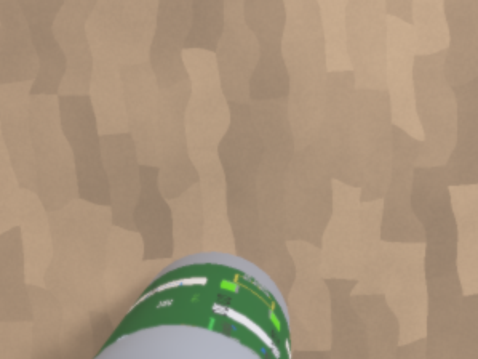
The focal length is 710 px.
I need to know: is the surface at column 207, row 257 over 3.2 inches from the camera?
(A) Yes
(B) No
(A)

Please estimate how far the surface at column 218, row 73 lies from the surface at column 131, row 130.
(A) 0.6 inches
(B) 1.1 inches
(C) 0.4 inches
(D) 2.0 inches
(B)

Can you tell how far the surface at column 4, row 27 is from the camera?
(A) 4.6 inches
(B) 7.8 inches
(B)

